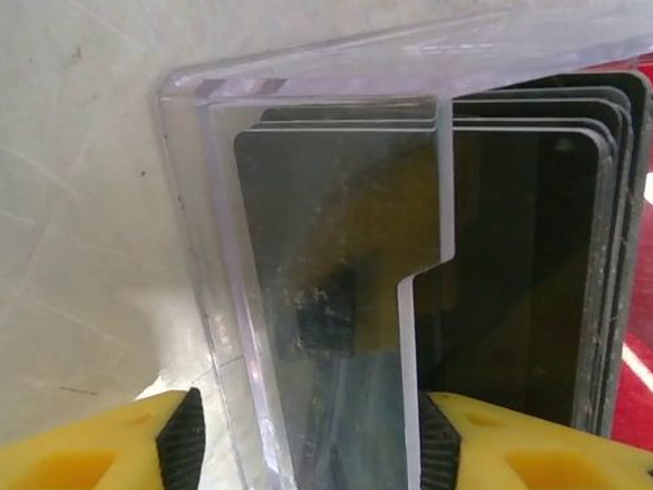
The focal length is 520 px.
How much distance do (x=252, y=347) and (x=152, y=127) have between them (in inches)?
1.85

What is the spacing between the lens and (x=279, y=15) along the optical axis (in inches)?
3.67

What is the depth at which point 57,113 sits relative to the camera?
2.97 inches

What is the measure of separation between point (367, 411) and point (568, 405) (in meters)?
0.031

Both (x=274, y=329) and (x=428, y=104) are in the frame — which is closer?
(x=428, y=104)

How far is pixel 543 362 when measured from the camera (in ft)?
0.257

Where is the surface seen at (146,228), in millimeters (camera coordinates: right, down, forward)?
(-32, -3, 89)

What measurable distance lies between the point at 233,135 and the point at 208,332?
42 millimetres

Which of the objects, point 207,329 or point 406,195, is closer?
point 406,195

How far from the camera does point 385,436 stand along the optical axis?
0.090 meters

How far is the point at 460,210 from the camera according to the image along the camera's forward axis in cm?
7.3

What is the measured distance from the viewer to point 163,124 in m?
0.086

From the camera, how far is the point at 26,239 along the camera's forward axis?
7.8cm

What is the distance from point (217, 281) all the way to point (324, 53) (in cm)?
4.9

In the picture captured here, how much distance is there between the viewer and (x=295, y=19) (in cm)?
9.5

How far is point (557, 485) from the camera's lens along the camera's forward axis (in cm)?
7.0

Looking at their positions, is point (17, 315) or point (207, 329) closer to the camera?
point (17, 315)

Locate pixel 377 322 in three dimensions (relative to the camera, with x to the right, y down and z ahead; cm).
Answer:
(0.8, 1.2, 8.2)

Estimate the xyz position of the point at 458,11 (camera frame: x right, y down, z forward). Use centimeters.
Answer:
(3.1, -5.6, 12.2)

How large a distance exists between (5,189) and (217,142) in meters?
0.033
